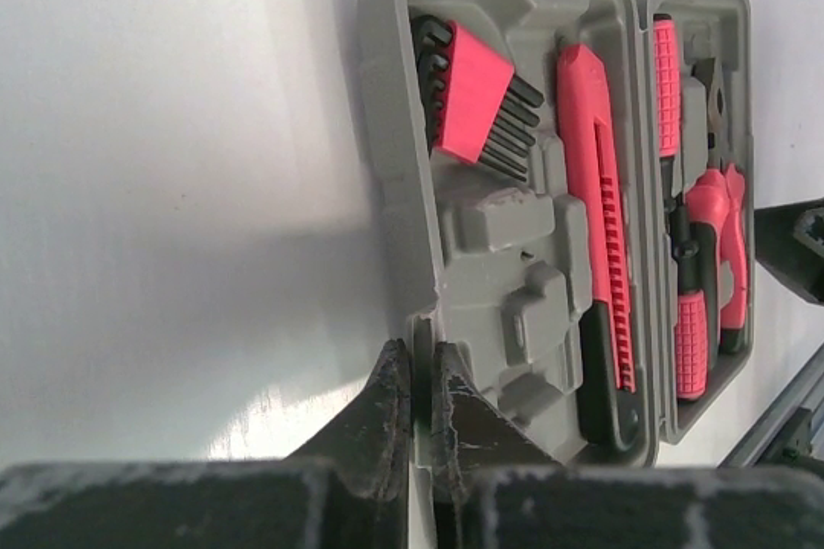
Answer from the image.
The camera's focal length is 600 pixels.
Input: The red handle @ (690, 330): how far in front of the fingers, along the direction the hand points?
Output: 7.8 centimeters
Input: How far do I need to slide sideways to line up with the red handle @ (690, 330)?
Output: Right 12.2 centimeters
